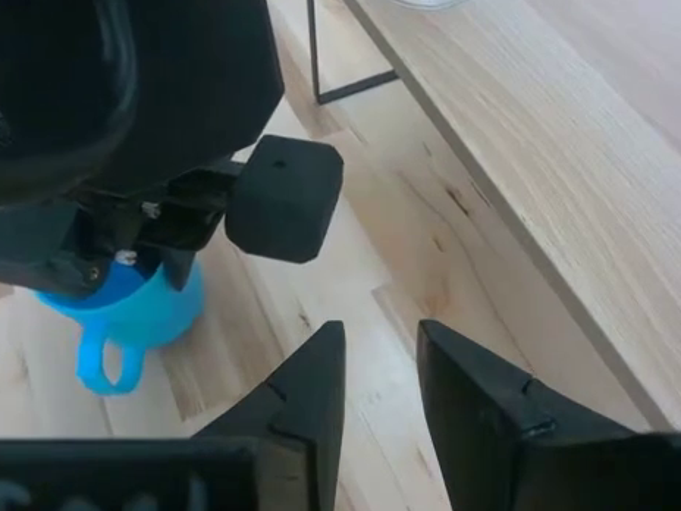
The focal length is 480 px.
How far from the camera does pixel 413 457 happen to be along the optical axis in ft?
0.987

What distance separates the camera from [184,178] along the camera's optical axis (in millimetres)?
202

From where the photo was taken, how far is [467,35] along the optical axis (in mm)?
267

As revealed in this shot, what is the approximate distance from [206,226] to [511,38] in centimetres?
19.6

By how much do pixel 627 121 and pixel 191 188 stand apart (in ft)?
0.693

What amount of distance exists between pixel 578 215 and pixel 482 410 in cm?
16.9

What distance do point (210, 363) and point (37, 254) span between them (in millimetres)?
191

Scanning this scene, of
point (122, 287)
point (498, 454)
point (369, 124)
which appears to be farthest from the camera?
point (369, 124)

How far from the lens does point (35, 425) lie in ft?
1.020

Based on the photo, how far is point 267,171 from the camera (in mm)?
201

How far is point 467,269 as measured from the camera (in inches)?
14.25

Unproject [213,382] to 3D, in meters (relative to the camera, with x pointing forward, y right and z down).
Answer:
(0.324, -0.087, 0.086)

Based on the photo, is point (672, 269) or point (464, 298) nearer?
point (672, 269)

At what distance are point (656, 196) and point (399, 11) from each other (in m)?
0.170

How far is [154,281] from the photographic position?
258mm

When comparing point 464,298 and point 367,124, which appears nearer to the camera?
point 464,298

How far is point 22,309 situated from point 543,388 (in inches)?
15.14

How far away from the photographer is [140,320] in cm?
27.3

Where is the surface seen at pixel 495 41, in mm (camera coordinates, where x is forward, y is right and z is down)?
(264, 86, -118)

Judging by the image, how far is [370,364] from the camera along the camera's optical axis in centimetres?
32.9

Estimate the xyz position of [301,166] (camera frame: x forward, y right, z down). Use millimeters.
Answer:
(206, -17, -38)

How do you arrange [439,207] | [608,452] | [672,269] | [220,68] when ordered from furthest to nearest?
[439,207] → [672,269] → [220,68] → [608,452]

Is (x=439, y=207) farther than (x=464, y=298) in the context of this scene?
Yes
